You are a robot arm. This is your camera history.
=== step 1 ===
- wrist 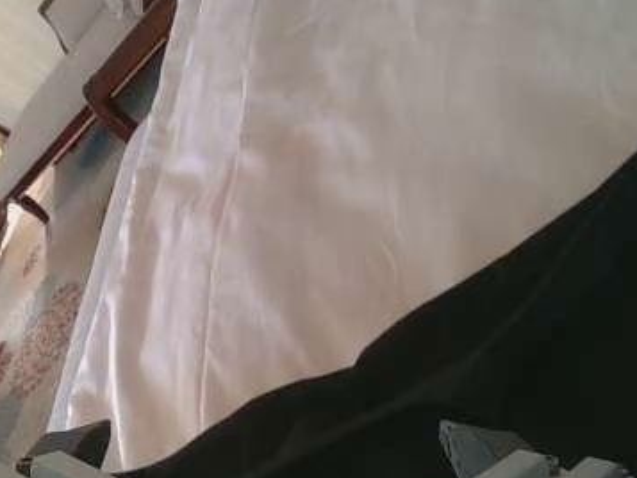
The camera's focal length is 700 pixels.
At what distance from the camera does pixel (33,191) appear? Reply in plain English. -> Maybe 432.9 cm.
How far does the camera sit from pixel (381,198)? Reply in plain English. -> Estimated at 48.9 cm.
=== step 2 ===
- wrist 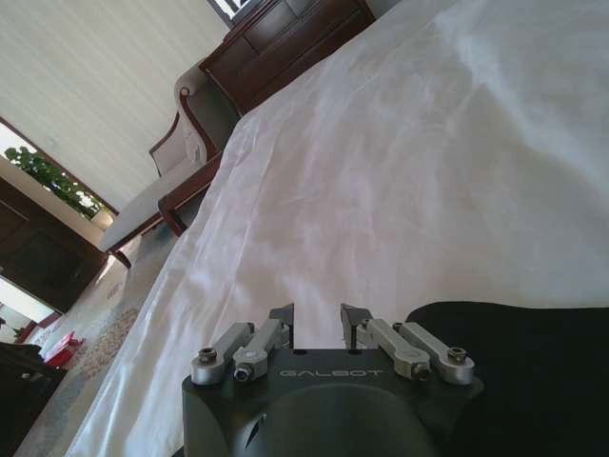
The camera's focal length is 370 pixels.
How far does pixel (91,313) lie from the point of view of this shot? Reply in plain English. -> Approximately 336.6 cm.
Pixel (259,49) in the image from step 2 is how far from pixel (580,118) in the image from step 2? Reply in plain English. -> About 256.3 cm apart.
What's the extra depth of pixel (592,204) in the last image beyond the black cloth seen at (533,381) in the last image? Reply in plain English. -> Something like 5.5 cm.
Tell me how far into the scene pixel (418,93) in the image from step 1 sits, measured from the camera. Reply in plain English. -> 51.7 cm.
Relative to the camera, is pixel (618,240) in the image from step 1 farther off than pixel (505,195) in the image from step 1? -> no
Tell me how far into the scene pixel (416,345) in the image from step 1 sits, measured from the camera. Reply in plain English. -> Close to 35.3 cm.
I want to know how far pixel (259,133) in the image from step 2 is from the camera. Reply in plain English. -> Roughly 100.7 cm from the viewpoint.
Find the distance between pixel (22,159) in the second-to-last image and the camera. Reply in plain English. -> Close to 359.6 cm.
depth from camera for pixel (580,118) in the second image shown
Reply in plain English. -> Roughly 31.1 cm from the viewpoint.
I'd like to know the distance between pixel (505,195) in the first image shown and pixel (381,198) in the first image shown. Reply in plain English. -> The distance is about 10.1 cm.
